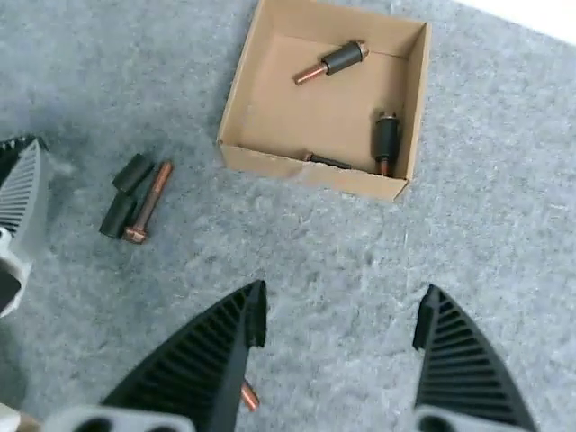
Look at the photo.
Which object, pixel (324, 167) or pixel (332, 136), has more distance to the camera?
pixel (332, 136)
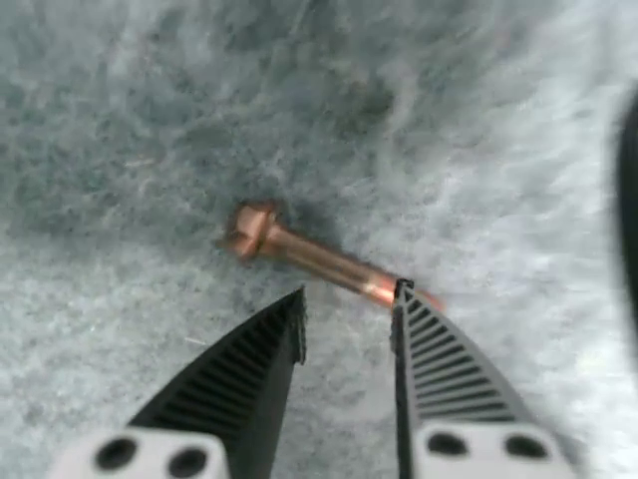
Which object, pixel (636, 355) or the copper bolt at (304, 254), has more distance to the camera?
pixel (636, 355)
